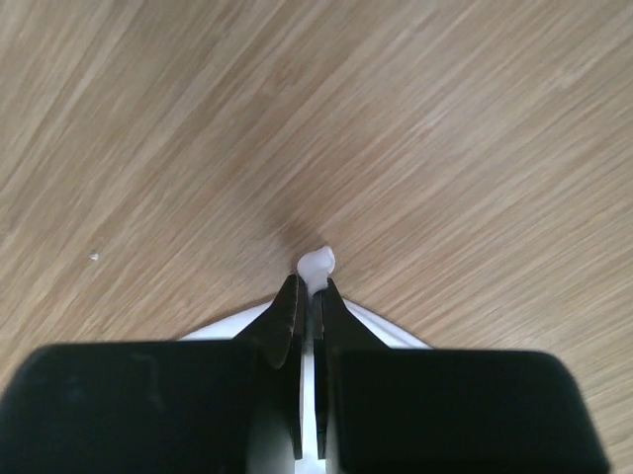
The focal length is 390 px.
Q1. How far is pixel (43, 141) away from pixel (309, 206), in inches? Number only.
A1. 3.7

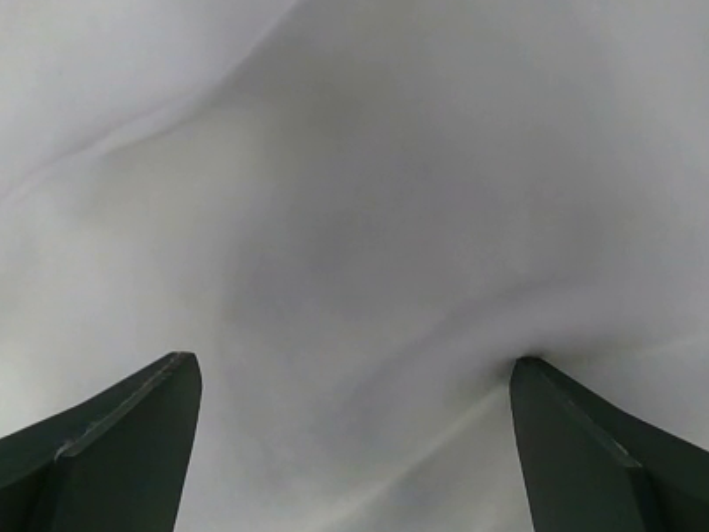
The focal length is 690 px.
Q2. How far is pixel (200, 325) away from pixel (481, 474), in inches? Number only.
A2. 3.1

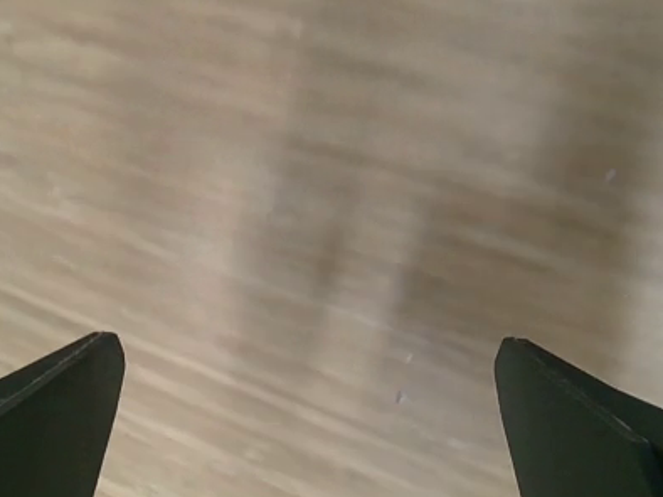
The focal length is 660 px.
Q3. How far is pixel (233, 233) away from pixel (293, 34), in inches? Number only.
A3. 2.3

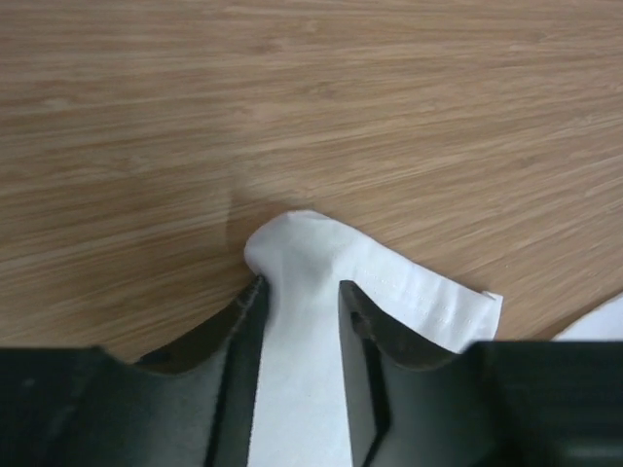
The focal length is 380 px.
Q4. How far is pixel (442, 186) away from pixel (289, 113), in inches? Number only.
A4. 3.5

